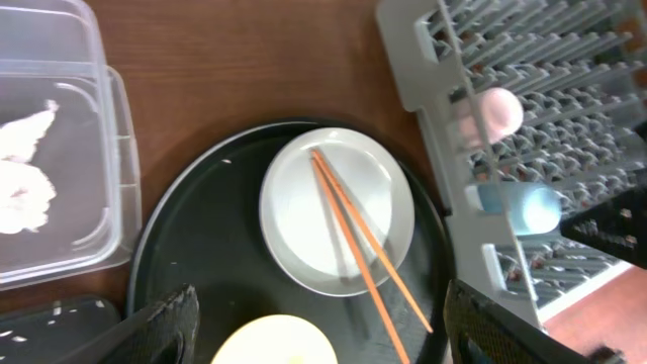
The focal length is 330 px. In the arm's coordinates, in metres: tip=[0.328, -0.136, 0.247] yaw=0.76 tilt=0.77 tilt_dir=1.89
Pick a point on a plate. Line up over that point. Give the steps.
Plate: pixel (299, 223)
Where the gripper would land: (224, 269)
Offset right in the picture ≈ 0.077 m
Offset up in the picture ≈ 0.049 m
Picture right, in the arm's axes = (cos(yaw), sin(yaw)) = (cos(0.76), sin(0.76)) = (0.725, 0.689)
Picture up, in the arm's axes = (-sin(yaw), cos(yaw)) = (-0.689, 0.725)
Move = offset right × picture right + offset up × picture up = 0.077 × (0.725, 0.689) + 0.049 × (-0.689, 0.725) = (0.022, 0.089) m
Target = tip + move = (0.328, -0.136) + (0.022, 0.089) = (0.350, -0.047) m
Distance to move = √(0.022² + 0.089²) = 0.092 m
Lined up before moving (within 0.02 m)? 0.092 ≥ 0.02, so no
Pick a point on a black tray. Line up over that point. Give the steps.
Black tray: pixel (203, 251)
Where the gripper would land: (224, 269)
Offset right in the picture ≈ -0.021 m
Offset up in the picture ≈ 0.017 m
Picture right, in the arm's axes = (cos(yaw), sin(yaw)) = (cos(0.76), sin(0.76)) = (0.725, 0.689)
Picture up, in the arm's axes = (-sin(yaw), cos(yaw)) = (-0.689, 0.725)
Move = offset right × picture right + offset up × picture up = -0.021 × (0.725, 0.689) + 0.017 × (-0.689, 0.725) = (-0.027, -0.002) m
Target = tip + move = (0.328, -0.136) + (-0.027, -0.002) = (0.301, -0.138) m
Distance to move = √((-0.027)² + (-0.002)²) = 0.027 m
Lined up before moving (within 0.02 m)? 0.027 ≥ 0.02, so no
